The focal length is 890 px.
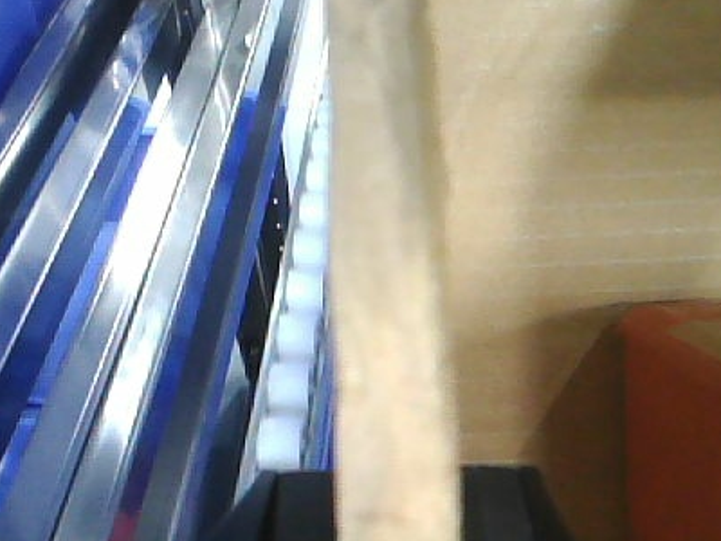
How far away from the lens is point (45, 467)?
0.425 m

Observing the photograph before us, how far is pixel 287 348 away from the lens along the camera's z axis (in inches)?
18.79

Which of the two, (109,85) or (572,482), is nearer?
(572,482)

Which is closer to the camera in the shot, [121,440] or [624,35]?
[624,35]

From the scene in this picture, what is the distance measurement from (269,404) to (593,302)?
0.244m

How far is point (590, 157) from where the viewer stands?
0.841 feet

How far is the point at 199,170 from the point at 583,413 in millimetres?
362

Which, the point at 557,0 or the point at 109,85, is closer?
the point at 557,0

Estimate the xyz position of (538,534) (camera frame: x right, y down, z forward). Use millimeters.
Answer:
(19, 28, 94)

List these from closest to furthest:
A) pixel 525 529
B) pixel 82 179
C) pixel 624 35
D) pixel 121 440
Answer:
pixel 525 529 < pixel 624 35 < pixel 121 440 < pixel 82 179

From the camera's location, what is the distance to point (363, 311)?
0.243 ft

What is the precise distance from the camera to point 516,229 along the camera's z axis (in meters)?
0.262

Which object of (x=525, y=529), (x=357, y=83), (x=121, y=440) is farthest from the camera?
(x=121, y=440)

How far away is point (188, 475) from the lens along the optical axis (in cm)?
43.7

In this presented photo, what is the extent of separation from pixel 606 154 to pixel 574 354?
60 mm

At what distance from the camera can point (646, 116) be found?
0.833ft

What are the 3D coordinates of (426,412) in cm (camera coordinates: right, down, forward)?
(0.5, 1.2, 7.3)

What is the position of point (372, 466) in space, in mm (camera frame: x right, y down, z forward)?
(1, 16, 73)

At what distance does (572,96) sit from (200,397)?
0.278 m

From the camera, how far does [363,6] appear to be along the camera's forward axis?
71mm

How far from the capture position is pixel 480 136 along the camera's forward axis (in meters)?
0.261

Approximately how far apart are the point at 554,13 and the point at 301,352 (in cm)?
26.2

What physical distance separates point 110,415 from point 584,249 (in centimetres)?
27.8
